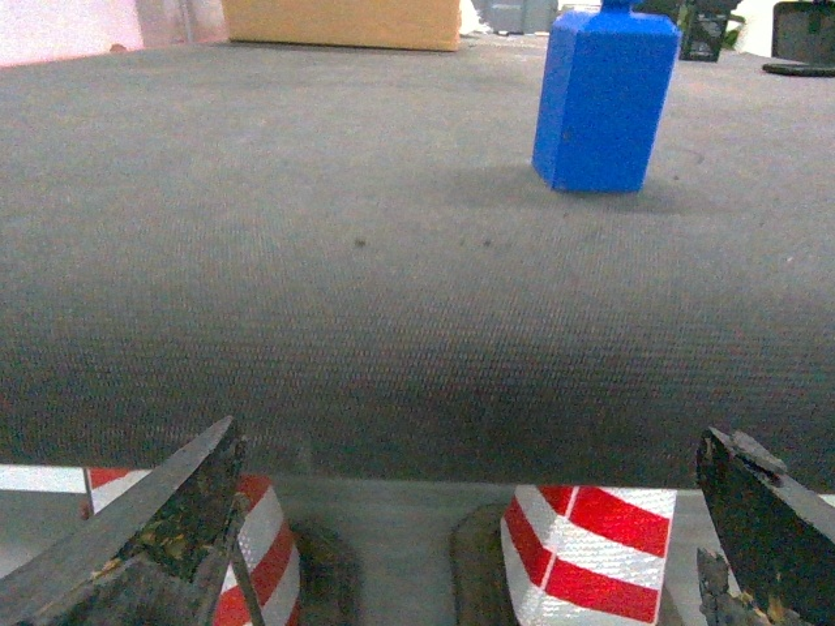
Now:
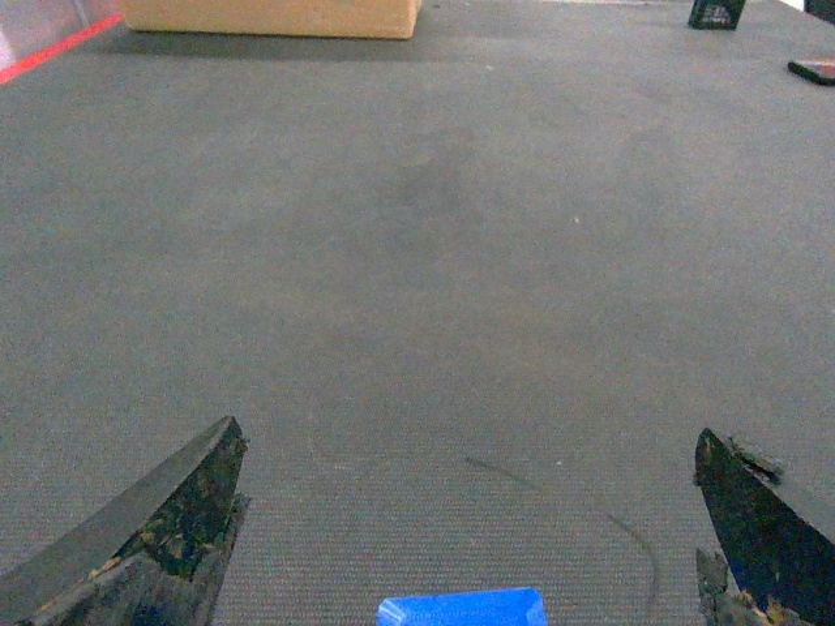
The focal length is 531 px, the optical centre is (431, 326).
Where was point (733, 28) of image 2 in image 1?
[715, 60]
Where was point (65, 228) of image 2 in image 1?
[228, 83]
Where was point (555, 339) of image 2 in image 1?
hidden
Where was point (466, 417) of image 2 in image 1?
hidden
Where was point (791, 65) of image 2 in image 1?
[765, 67]
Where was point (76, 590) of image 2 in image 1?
on the gripper
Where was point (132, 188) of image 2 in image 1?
[268, 77]
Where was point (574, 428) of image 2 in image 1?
hidden
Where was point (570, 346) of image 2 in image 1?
hidden
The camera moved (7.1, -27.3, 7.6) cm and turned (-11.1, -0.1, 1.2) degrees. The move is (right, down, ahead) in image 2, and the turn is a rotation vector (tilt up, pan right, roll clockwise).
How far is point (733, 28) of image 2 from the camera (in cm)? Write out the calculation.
Same point in image 1: (715, 60)
Lens distortion: small
Without the rotation = (715, 60) rotated by (11.1, 0.1, -1.2) degrees = (746, -92)
Shift in y = -92 - 28 = -120 px
Pixels from centre = -92 - 326 = -418 px
Depth = (focal length × move down - pixels from centre × move ahead) / shift = (531 × (-27.3) - (-418) × 7.6) / (-120) = (-14496.3 - (-3176.8)) / (-120) = -11319.5 / (-120) = 94.3 cm
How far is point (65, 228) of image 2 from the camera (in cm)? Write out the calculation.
Same point in image 1: (228, 83)
Lens distortion: small
Without the rotation = (228, 83) rotated by (11.1, 0.1, -1.2) degrees = (198, -50)
Shift in y = -50 - 228 = -278 px
Pixels from centre = -50 - 326 = -376 px
Depth = (focal length × move down - pixels from centre × move ahead) / shift = (531 × (-27.3) - (-376) × 7.6) / (-278) = (-14496.3 - (-2857.6)) / (-278) = -11638.7 / (-278) = 41.9 cm
